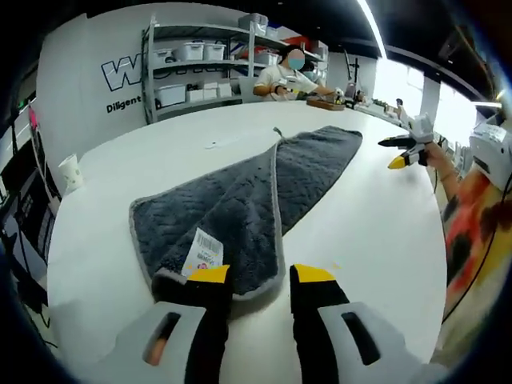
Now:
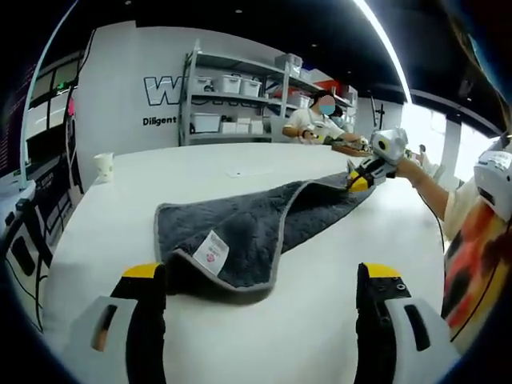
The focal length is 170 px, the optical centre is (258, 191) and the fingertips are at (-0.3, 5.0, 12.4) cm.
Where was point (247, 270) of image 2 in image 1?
[250, 268]
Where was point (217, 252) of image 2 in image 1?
[209, 258]
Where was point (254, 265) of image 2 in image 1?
[256, 258]
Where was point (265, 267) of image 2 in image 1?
[269, 258]
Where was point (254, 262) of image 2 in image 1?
[255, 255]
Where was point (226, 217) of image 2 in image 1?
[209, 205]
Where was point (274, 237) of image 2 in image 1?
[270, 217]
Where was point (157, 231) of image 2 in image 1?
[136, 238]
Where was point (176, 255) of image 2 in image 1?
[160, 278]
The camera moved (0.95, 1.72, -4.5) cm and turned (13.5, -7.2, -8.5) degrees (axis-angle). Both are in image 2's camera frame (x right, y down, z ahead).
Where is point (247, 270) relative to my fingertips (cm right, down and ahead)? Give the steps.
In image 1: (250, 268)
Lens distortion: small
With the camera's turn undone = (250, 268) rotated by (-13.5, 7.2, 8.5) degrees = (256, 322)
Disparity in y = 322 - 270 = 52 px
Pixels from centre = 322 - 191 = 131 px
Depth = (focal length * move down - pixels from centre * move ahead) / disparity = (170 * 1.72 - 131 * (-4.5)) / 52 = (292.4 - (-589.5)) / 52 = 881.9 / 52 = 17.0 cm
Right of the camera ≈ -1.2 cm
Down from the camera ≈ 8.6 cm
Offset = (right, down, depth) - fingertips = (-1.2, 8.6, 17.0) - (-0.3, 5.0, 12.4) = (-0.9, 3.6, 4.6) cm
Is that point where the fingertips would close? no
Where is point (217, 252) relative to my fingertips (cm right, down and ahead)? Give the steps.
In image 1: (209, 258)
Lens distortion: small
With the camera's turn undone = (209, 258) rotated by (-13.5, 7.2, 8.5) degrees = (214, 299)
Disparity in y = 299 - 252 = 47 px
Pixels from centre = 299 - 191 = 108 px
Depth = (focal length * move down - pixels from centre * move ahead) / disparity = (170 * 1.72 - 108 * (-4.5)) / 47 = (292.4 - (-486)) / 47 = 778.4 / 47 = 16.6 cm
Right of the camera ≈ -4.4 cm
Down from the camera ≈ 6.3 cm
Offset = (right, down, depth) - fingertips = (-4.4, 6.3, 16.6) - (-0.3, 5.0, 12.4) = (-4.1, 1.3, 4.2) cm
Is that point where the fingertips would close? no
